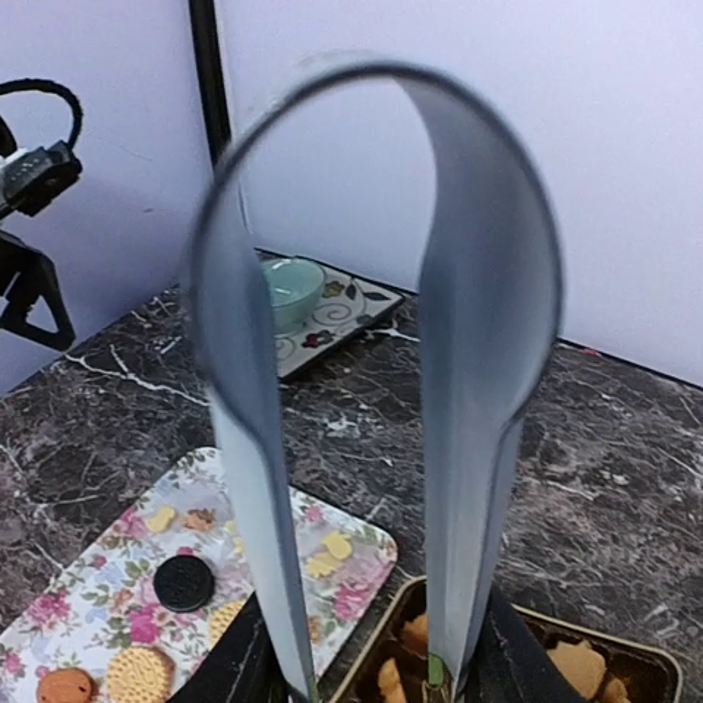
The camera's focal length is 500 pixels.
the flower-patterned tray located at (100,608) left/right of gripper: left
the golden cookie located at (139,670) left/right of gripper: left
the golden cookie located at (139,670) z distance from camera (centimeters): 26.4
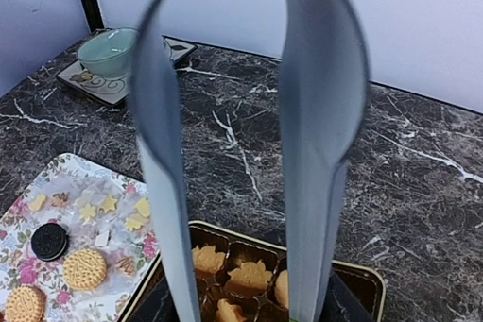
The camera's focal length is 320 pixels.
the golden cookie located at (84,266) left/right of gripper: left
the flower-patterned tray located at (3,264) left/right of gripper: left
the golden cookie located at (84,266) z distance from camera (centimeters): 27.2
